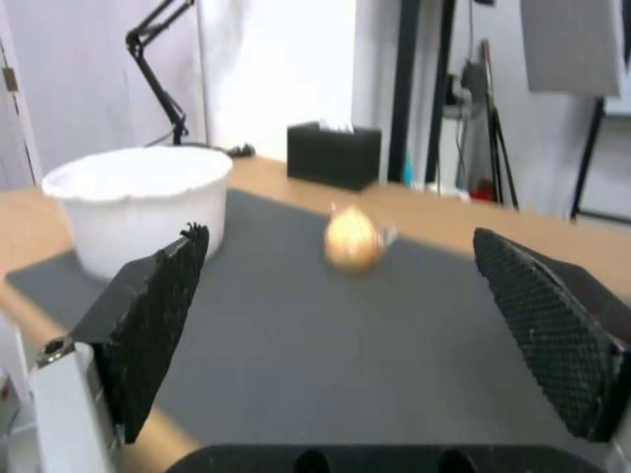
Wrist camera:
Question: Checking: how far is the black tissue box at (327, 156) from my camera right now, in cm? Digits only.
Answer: 74.5

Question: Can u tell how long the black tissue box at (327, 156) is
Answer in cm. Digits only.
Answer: 22.5

